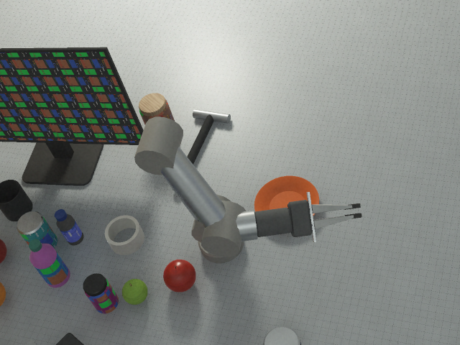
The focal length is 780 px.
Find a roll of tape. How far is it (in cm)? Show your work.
Position in the image: (119, 226)
Edges: (115, 217), (133, 252)
Size in pixels = √((133 - 115)² + (252 - 217)²) = 39 px
Physical size ≈ 10.5 cm
Depth = focal length · physical size / size in pixels = 780 · 10.5 / 39 = 210.0 cm
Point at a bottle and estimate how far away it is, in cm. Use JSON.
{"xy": [68, 227], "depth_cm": 205.3}
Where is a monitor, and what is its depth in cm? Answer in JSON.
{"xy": [64, 110], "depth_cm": 209.7}
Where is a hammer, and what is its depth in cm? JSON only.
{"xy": [205, 129], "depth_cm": 224.4}
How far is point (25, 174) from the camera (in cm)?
229.5
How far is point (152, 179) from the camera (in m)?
2.201
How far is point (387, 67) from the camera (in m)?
2.281
